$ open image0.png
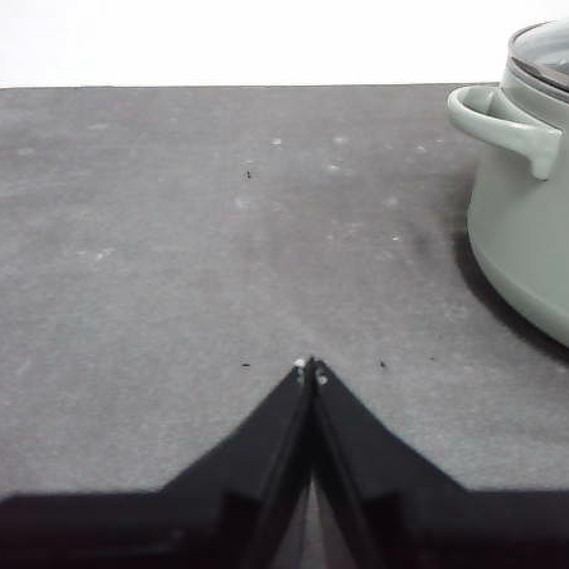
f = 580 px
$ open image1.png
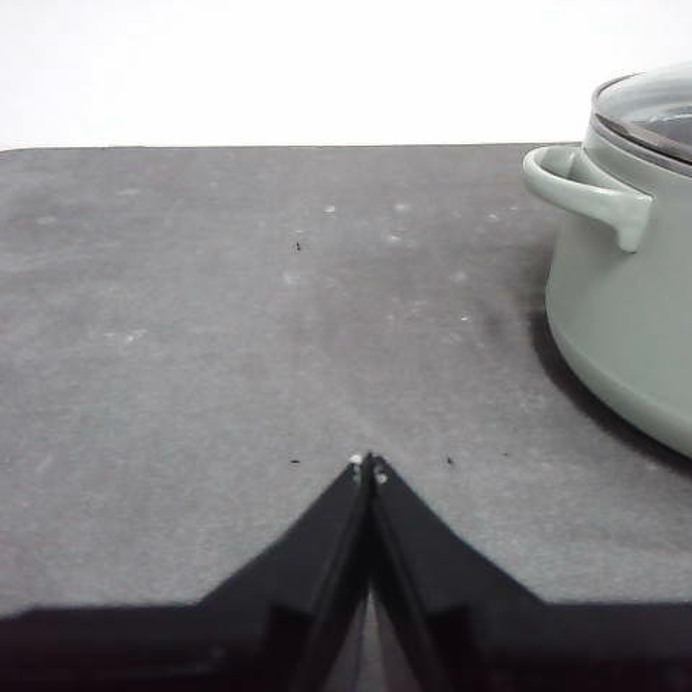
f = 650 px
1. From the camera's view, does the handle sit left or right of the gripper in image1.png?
right
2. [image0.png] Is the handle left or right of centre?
right
